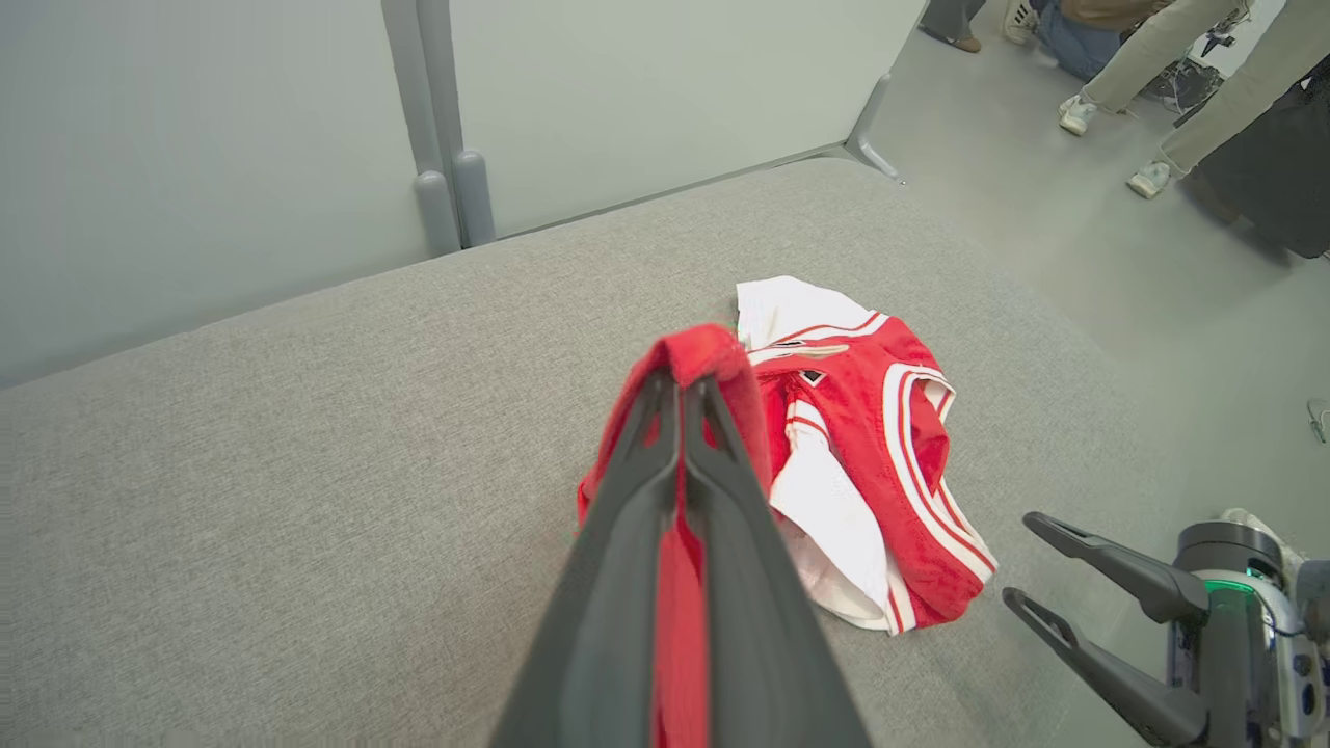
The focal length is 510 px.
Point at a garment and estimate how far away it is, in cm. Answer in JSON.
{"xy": [894, 559], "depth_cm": 28.0}
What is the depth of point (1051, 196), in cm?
142.9
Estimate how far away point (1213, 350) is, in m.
1.168
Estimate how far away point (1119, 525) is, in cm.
37.3
